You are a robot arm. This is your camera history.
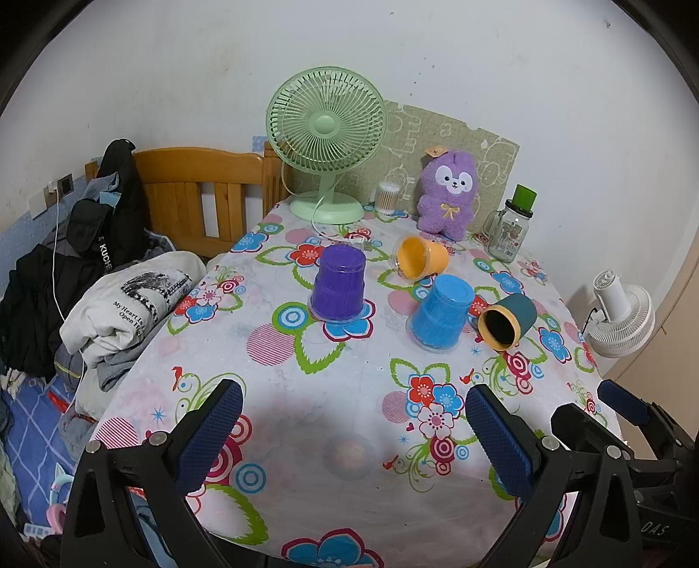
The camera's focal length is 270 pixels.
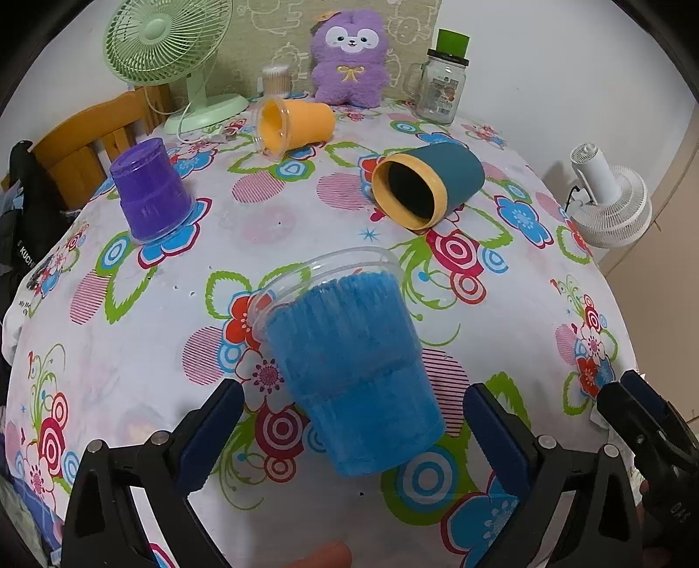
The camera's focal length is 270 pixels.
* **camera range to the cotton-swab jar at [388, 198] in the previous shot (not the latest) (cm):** 62.5
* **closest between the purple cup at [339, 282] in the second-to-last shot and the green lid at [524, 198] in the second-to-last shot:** purple cup
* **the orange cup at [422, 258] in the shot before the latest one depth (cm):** 43.1
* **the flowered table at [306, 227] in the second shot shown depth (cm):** 20.9
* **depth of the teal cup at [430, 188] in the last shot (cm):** 17.4
